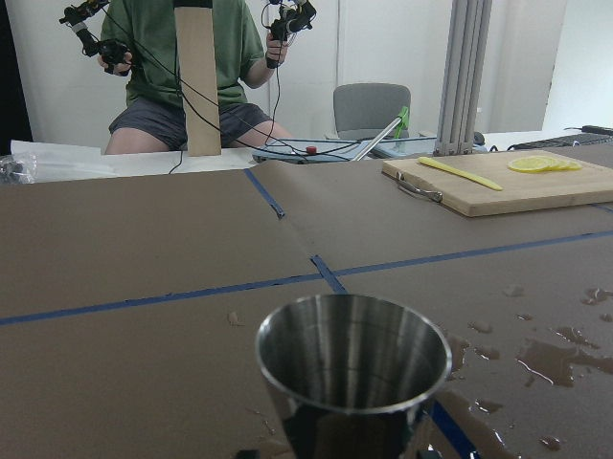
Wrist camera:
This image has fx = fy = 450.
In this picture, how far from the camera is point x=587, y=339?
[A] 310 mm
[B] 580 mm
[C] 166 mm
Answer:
A
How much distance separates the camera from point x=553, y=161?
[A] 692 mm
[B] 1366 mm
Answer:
A
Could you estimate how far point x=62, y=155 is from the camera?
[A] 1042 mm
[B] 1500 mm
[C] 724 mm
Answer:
A
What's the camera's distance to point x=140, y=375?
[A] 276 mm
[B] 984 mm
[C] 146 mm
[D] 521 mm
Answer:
A
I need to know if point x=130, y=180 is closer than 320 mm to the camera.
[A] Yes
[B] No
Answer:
B
